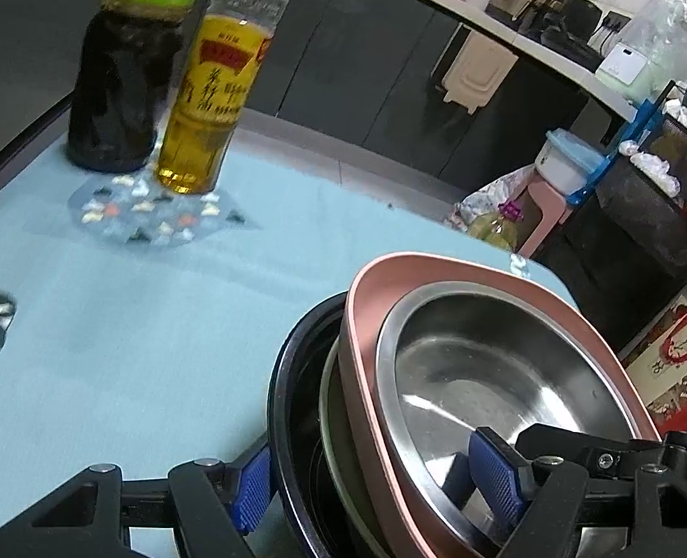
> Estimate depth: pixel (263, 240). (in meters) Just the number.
0.365
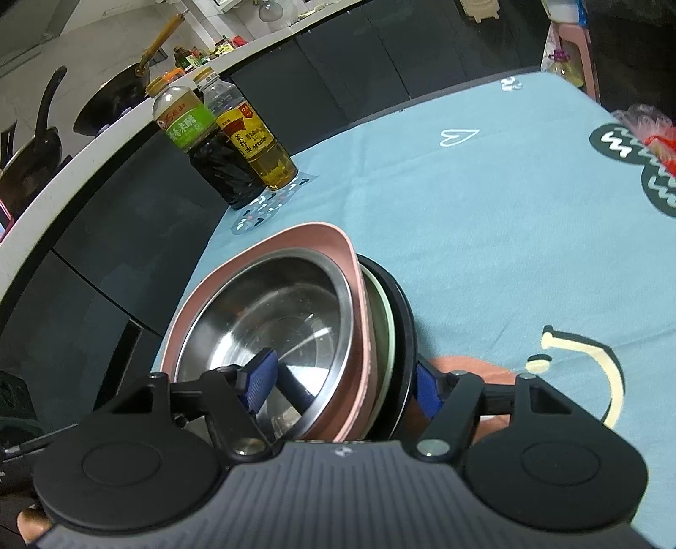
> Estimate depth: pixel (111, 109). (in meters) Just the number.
0.645
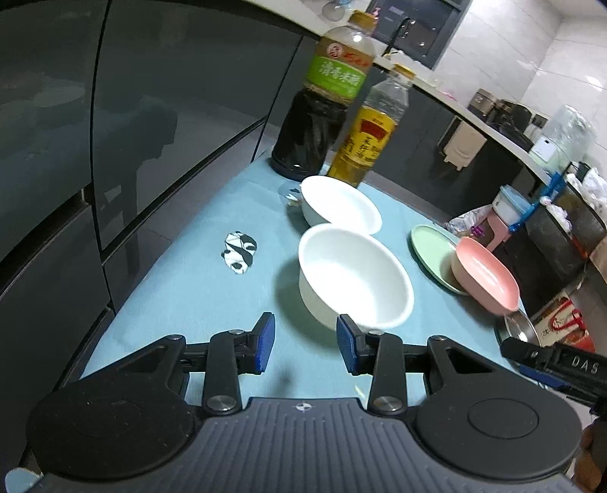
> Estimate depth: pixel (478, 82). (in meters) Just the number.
1.576
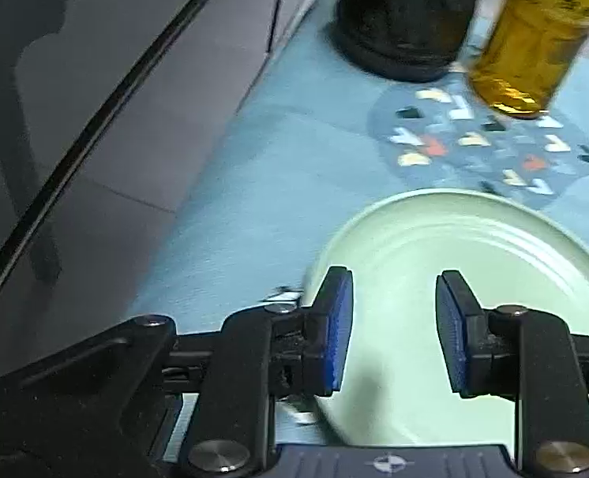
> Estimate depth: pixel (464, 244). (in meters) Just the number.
0.249
